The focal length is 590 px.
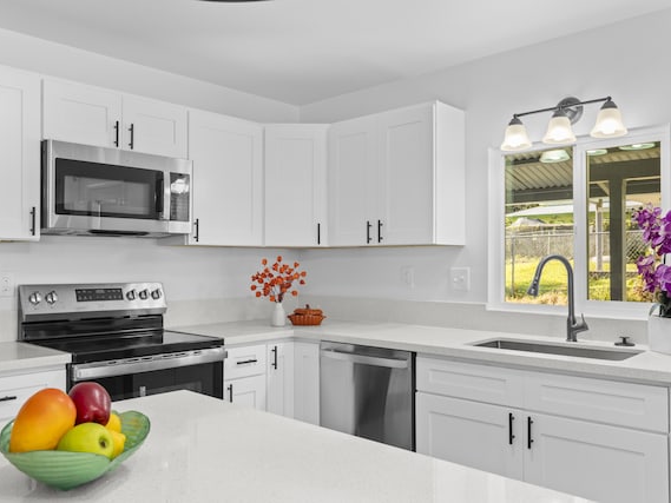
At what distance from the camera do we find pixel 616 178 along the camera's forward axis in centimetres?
292

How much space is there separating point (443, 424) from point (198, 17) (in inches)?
88.0

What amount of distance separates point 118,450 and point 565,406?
1.86 m

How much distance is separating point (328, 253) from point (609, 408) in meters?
2.28

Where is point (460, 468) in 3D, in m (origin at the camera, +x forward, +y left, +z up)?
(1.12, -0.24, -0.41)

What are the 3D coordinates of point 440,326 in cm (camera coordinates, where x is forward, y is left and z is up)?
(348, -62, -45)

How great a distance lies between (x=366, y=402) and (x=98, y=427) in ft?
7.14

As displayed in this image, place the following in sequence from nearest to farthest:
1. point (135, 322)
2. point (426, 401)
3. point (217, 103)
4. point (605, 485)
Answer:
point (605, 485)
point (426, 401)
point (135, 322)
point (217, 103)

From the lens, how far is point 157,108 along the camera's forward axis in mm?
3151

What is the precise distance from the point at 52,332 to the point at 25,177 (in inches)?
31.8

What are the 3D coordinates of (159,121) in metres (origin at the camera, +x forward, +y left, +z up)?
(3.17, 0.95, 0.70)

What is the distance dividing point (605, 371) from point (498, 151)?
1501 millimetres

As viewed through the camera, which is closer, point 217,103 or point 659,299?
point 659,299

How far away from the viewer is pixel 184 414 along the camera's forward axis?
4.83ft

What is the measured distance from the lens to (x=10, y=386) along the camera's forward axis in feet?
7.59

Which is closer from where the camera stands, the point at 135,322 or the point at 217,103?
the point at 135,322

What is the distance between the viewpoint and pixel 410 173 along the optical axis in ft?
10.8

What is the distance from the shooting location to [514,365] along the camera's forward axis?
8.12 feet

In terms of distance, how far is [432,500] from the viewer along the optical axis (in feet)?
3.13

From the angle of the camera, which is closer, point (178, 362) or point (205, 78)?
point (178, 362)

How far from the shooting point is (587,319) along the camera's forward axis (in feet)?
9.47

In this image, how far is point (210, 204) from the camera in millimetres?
3384

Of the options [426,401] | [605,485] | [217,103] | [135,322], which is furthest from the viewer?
[217,103]
